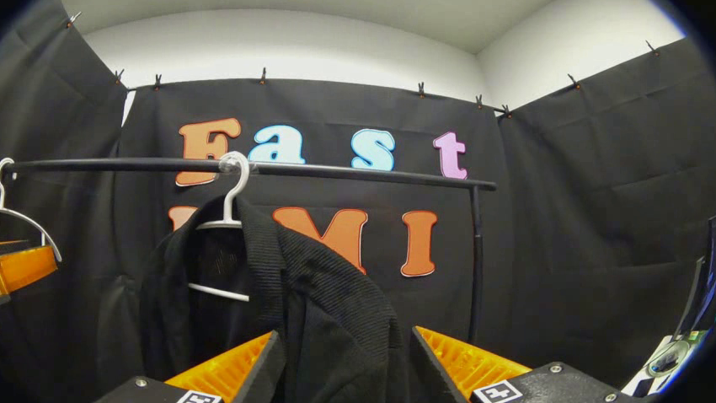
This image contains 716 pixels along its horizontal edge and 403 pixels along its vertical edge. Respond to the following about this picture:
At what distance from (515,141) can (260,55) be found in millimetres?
2059

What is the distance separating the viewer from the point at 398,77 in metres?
2.19

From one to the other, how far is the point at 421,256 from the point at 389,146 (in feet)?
1.94

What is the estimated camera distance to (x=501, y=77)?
231.8 cm

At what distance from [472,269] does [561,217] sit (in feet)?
1.88

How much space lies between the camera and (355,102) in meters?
1.26

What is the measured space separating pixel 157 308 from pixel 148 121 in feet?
4.01

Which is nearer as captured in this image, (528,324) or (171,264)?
(171,264)

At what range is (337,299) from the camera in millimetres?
236

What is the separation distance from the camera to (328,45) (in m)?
2.05

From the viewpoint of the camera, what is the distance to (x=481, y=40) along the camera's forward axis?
94.57 inches

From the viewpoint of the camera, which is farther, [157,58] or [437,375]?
[157,58]

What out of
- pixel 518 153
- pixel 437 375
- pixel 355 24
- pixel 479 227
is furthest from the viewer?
pixel 355 24

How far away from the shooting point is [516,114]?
1467 millimetres

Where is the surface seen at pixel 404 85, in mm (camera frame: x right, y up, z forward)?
(284, 771, 1436)

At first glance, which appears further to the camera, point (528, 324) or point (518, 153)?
point (518, 153)

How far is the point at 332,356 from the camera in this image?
0.656ft

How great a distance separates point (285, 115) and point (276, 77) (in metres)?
0.31

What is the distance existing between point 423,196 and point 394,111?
0.52 meters

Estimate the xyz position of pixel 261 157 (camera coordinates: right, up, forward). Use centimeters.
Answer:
(-40.7, 21.6, 107.7)

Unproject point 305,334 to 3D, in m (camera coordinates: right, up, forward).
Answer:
(-0.048, -0.143, 0.223)

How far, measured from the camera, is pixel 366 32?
7.290 ft

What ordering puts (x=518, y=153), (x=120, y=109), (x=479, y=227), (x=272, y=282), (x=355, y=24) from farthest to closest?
(x=355, y=24)
(x=518, y=153)
(x=120, y=109)
(x=479, y=227)
(x=272, y=282)
